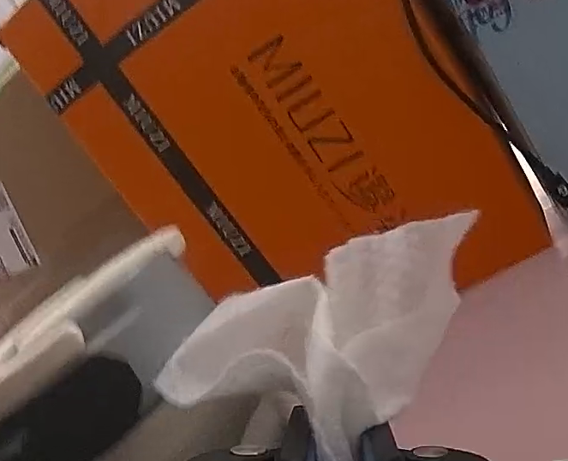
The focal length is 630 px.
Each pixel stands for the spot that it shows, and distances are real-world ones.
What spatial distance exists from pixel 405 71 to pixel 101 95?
169 millimetres

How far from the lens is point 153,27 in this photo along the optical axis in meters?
0.33

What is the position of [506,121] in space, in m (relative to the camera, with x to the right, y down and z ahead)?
(0.117, -0.059, 0.321)

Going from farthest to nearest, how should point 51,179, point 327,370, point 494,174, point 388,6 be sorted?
point 51,179
point 494,174
point 388,6
point 327,370

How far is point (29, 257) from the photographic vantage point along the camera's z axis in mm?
505

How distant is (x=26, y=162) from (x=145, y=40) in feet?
0.62

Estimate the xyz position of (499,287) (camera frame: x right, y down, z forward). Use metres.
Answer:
(0.121, 0.032, 0.345)

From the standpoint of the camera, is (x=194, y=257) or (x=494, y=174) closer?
(x=494, y=174)

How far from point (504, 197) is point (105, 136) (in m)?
0.23

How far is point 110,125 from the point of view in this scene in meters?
0.36

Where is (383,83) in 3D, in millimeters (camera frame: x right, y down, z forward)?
(51, -77, 323)

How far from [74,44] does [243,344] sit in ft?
0.89

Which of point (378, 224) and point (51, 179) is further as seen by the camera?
point (51, 179)

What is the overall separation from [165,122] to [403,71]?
13.3 centimetres

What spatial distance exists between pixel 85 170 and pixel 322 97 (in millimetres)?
207

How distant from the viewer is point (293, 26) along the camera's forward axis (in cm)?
31.7

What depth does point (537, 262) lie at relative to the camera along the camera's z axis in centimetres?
34.0

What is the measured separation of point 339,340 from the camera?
0.12 metres

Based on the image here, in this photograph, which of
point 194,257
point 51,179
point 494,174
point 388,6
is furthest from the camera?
point 51,179

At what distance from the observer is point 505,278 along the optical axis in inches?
13.73

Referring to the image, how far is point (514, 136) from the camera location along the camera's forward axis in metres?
0.32

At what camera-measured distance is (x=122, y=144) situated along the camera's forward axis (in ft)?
1.19
